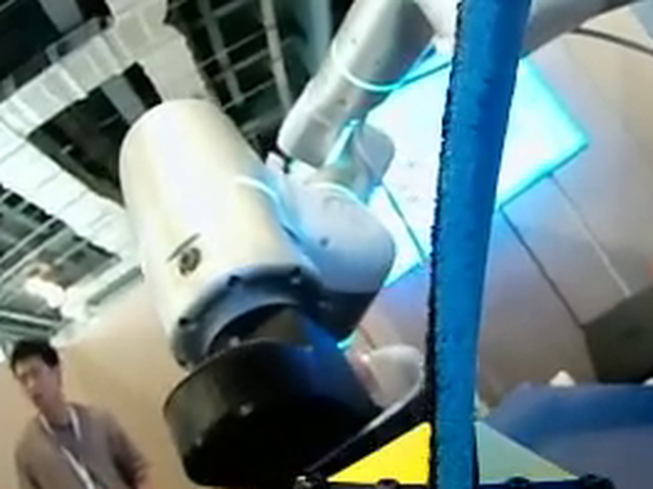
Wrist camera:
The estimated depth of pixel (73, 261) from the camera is 6.34 metres.
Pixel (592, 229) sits 1.99 metres from the camera.
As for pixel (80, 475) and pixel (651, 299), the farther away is pixel (80, 475).
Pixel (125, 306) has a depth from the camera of 2.60 metres.
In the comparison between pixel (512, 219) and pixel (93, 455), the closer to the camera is pixel (93, 455).
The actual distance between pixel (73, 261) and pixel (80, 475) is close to 5.33 metres.
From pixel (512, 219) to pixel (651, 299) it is 0.85 metres.
